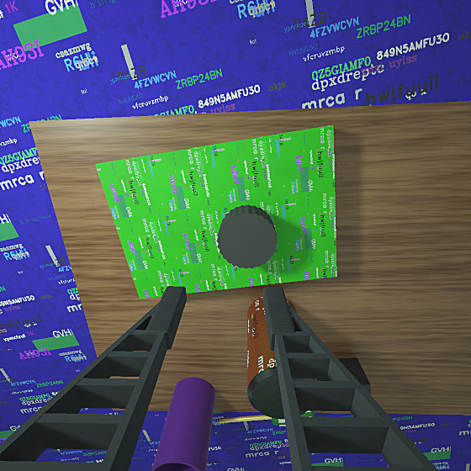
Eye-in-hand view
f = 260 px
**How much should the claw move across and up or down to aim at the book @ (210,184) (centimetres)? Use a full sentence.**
To aim the arm at the book @ (210,184), jog it 2.2 cm to the left and 3.2 cm up.

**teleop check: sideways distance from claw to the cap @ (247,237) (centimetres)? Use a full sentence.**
Centering the tool tip on the cap @ (247,237) calls for a sideways translation of 1.6 cm to the right.

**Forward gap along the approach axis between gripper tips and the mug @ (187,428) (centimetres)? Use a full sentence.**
The gripper's remaining advance to be level with the mug @ (187,428) is 10.4 cm.

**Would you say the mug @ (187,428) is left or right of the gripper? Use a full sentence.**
The side of the gripper that the mug @ (187,428) is on is the left.

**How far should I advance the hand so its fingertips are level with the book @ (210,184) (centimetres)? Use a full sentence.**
Projected onto the approach axis, the distance from the fingertips to the book @ (210,184) comes to 15.1 cm.

